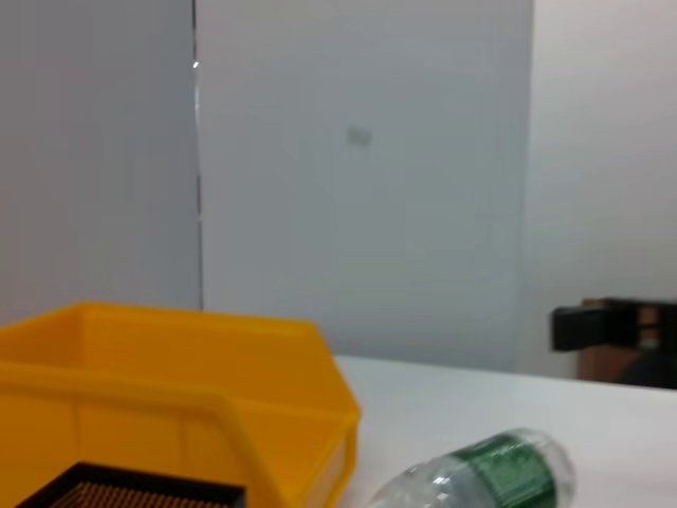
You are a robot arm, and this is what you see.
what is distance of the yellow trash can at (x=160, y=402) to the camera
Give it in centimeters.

31.7 cm

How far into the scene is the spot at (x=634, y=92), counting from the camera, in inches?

85.5 in

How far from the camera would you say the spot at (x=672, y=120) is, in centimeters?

217.4 cm

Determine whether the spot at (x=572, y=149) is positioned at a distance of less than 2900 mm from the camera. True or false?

True

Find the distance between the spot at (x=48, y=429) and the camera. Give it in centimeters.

34.6 cm

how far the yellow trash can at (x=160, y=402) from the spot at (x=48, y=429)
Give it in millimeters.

76 mm

